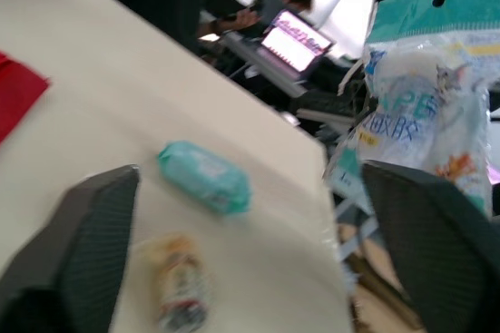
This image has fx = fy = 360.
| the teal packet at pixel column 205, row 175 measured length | 8.8 cm. |
